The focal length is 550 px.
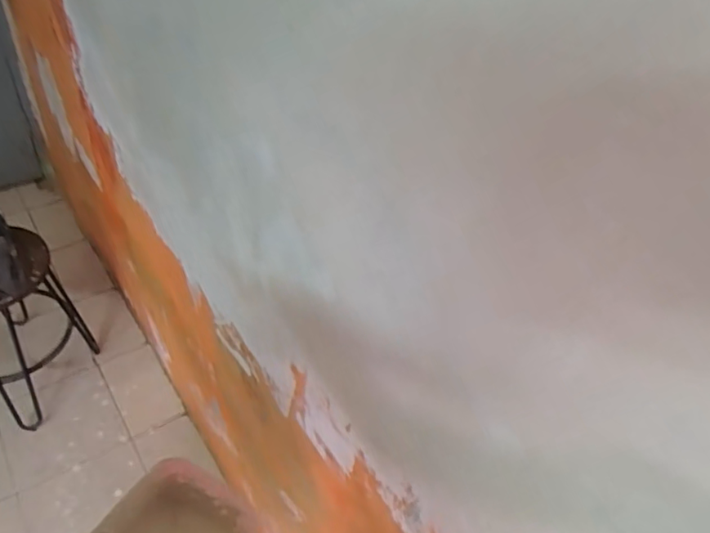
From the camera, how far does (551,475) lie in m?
0.386

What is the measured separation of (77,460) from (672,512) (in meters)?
1.476

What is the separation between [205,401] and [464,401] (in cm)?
96.3

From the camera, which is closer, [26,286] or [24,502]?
[26,286]

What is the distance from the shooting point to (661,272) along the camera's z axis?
0.884 ft

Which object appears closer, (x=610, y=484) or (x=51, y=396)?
(x=610, y=484)

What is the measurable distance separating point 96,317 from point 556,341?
1.811m

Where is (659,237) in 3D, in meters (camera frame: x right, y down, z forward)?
(0.141, -0.013, 0.265)

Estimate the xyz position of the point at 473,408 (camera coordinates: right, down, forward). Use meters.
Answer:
(0.089, 0.108, 0.423)

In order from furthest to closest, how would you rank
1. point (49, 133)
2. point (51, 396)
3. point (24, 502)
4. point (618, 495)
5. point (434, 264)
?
1. point (49, 133)
2. point (51, 396)
3. point (24, 502)
4. point (434, 264)
5. point (618, 495)

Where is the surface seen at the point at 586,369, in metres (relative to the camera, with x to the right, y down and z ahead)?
(0.133, 0.060, 0.326)

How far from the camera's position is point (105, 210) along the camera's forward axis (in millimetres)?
1683

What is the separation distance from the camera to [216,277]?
2.830ft

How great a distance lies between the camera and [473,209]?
1.184 feet

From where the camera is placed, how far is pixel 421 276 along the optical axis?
0.426 metres

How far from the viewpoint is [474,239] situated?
37.1cm

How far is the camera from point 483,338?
392 millimetres

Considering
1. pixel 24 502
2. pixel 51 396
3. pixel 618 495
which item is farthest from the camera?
pixel 51 396

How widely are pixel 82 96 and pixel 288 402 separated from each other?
0.866 meters

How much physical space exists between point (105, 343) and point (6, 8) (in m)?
1.058

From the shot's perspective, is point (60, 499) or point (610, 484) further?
point (60, 499)

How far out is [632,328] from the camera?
29.1cm

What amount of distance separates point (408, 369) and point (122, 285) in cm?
142.5
